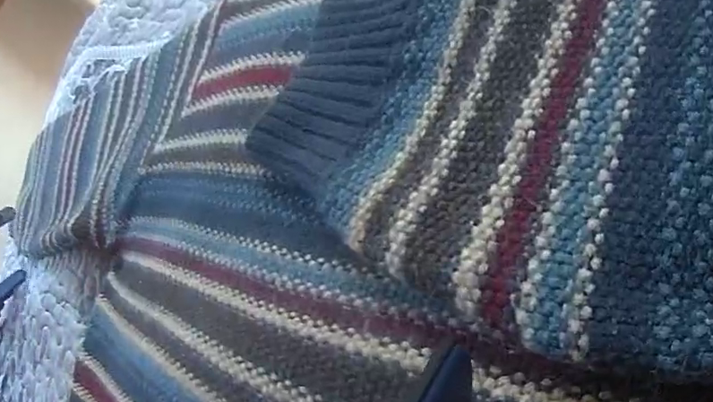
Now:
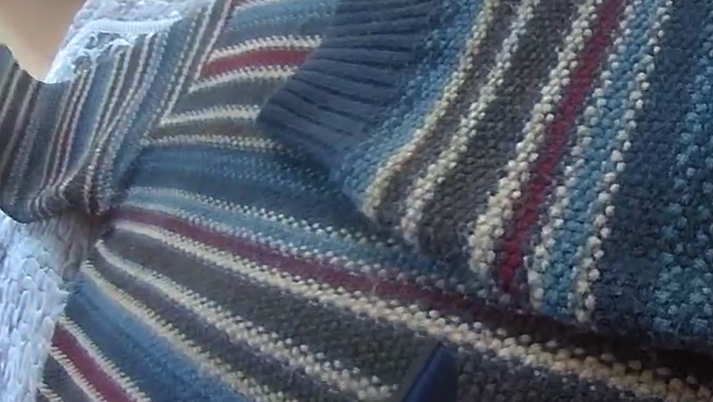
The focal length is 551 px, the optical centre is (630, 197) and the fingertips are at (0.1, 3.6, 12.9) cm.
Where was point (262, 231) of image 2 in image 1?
[258, 263]
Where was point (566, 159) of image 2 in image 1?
[551, 181]
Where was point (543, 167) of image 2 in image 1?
[526, 191]
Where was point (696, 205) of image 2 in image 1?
[692, 228]
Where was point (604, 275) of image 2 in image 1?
[597, 313]
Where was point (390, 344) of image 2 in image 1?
[384, 384]
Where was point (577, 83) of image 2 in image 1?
[558, 93]
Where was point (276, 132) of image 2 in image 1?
[264, 159]
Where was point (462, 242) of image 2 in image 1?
[447, 279]
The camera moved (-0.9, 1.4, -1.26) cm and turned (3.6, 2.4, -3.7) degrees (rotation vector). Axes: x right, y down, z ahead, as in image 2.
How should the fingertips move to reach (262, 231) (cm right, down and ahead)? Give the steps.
In image 1: (258, 263)
Lens distortion: too large to triangulate
Depth: about 18.5 cm
Right of the camera: about -14.7 cm
Down from the camera: about 1.3 cm
Offset = (right, down, depth) - fingertips = (-14.7, 1.3, 18.5) - (0.1, 3.6, 12.9) = (-14.8, -2.3, 5.6) cm
Between the fingers? no
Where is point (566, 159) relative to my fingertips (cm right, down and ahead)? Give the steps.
In image 1: (551, 181)
Lens distortion: small
Without the rotation = (551, 181) rotated by (-3.6, -2.4, 3.7) degrees = (527, 210)
Parallax in y = 210 - 159 = 51 px
Pixels from centre = 210 - 197 = 13 px
Depth = (focal length * move down - pixels from centre * move ahead) / parallax = (551 * 1.4 - 13 * (-1.26)) / 51 = (771.4 - (-16.38)) / 51 = 787.78 / 51 = 15.4 cm
Right of the camera = (x - centre x) * depth / focal length = (566 - 630) * 15.4 / 551 = -1.8 cm
Down from the camera = (y - centre y) * depth / focal length = (159 - 197) * 15.4 / 551 = -1.1 cm
Offset = (right, down, depth) - fingertips = (-1.8, -1.1, 15.4) - (0.1, 3.6, 12.9) = (-1.9, -4.7, 2.5) cm
Between the fingers? no
